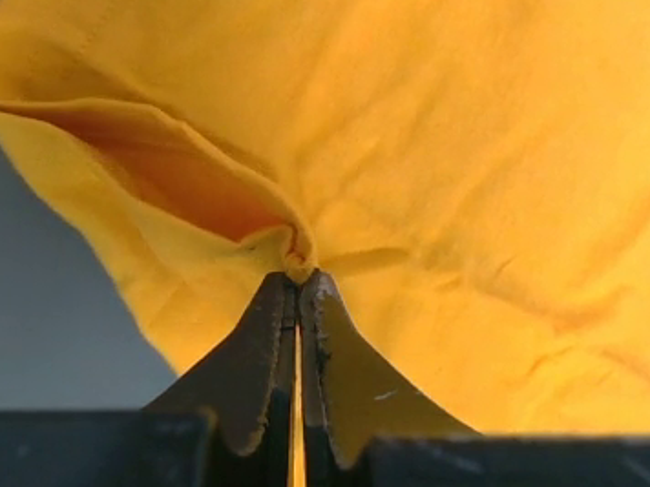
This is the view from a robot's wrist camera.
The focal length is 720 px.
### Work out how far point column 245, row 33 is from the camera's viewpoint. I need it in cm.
17.2 centimeters

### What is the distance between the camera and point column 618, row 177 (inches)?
8.4 inches

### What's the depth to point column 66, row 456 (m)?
0.033 meters

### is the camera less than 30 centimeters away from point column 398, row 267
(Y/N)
Y

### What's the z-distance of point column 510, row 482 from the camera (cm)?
3.3 centimeters

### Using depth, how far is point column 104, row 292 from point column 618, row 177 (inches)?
5.9 inches

